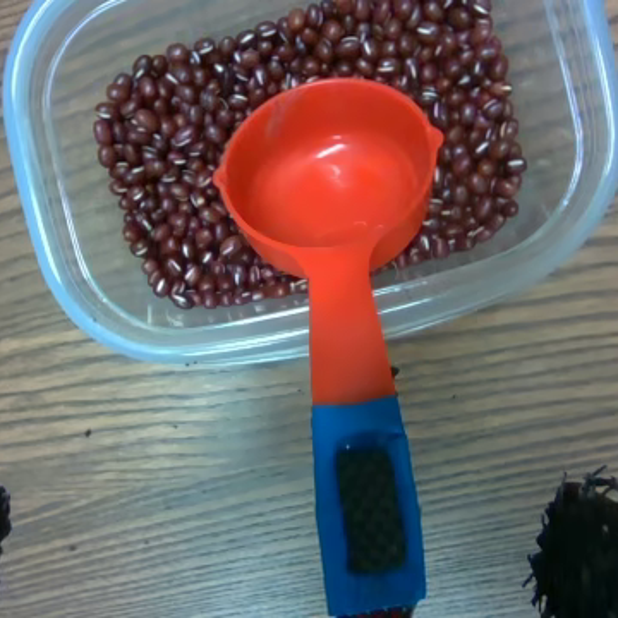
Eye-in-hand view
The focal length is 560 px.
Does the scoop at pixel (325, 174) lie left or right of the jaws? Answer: Right
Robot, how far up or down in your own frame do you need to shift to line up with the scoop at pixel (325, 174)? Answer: Up 1.3 in
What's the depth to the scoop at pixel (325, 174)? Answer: 7.3 in
